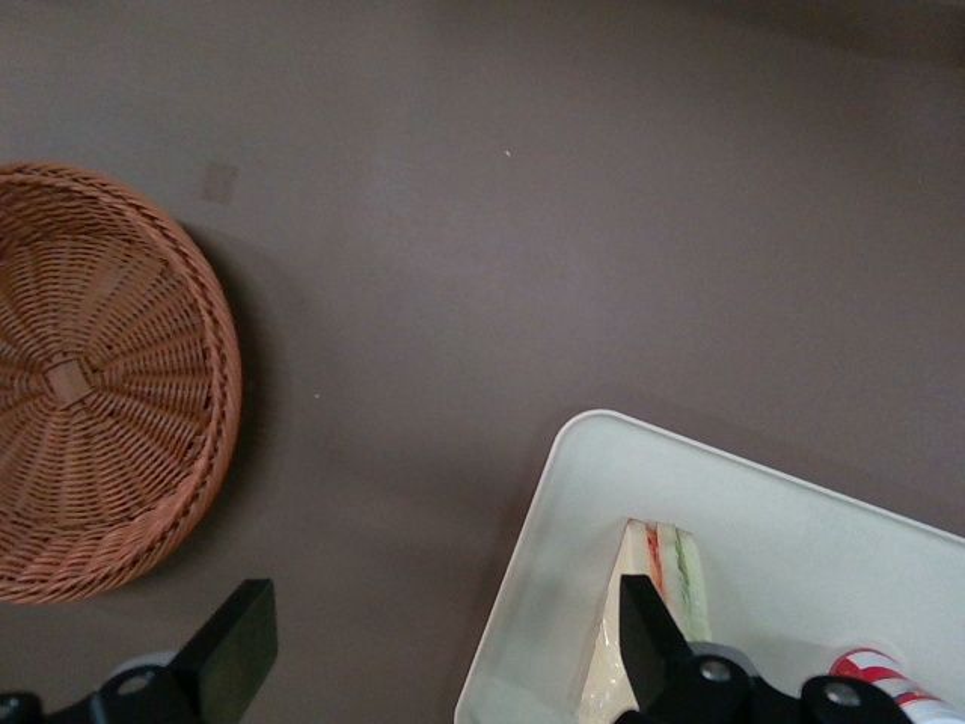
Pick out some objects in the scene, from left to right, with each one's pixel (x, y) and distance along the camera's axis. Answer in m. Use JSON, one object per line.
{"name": "brown wicker basket", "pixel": [121, 368], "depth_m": 0.426}
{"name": "wrapped sandwich", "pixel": [668, 554], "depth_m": 0.387}
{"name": "white plastic tray", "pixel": [796, 572], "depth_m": 0.394}

